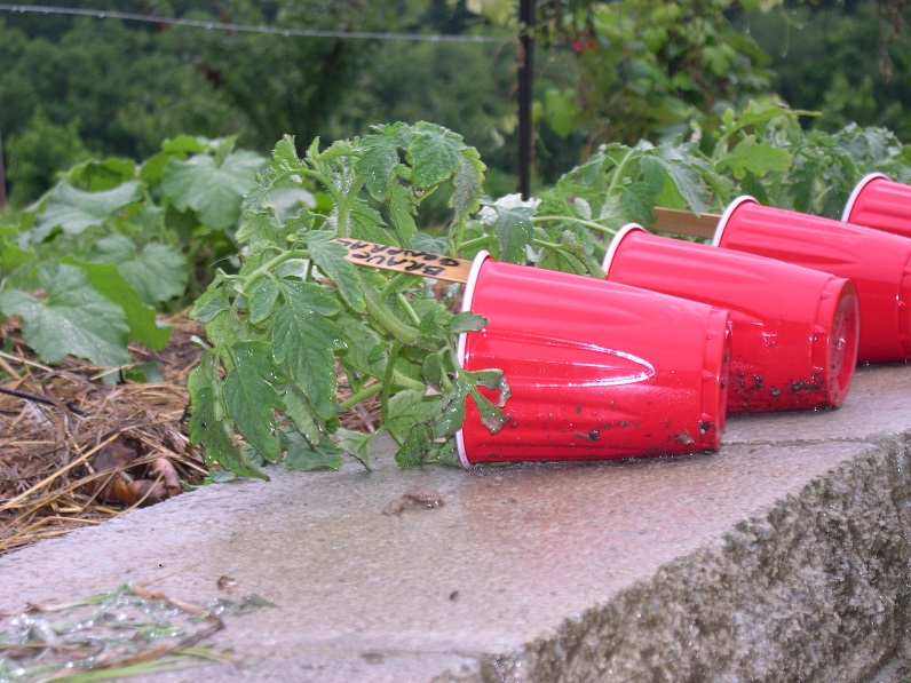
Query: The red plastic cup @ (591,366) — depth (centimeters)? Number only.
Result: 69.8
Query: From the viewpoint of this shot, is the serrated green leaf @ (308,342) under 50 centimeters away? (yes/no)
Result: No
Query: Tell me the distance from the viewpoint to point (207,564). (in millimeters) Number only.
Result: 626
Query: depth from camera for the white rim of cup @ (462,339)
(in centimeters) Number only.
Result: 70.1
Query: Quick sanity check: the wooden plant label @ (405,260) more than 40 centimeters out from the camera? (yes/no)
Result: Yes
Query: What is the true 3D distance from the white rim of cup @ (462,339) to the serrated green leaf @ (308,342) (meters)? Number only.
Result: 0.070
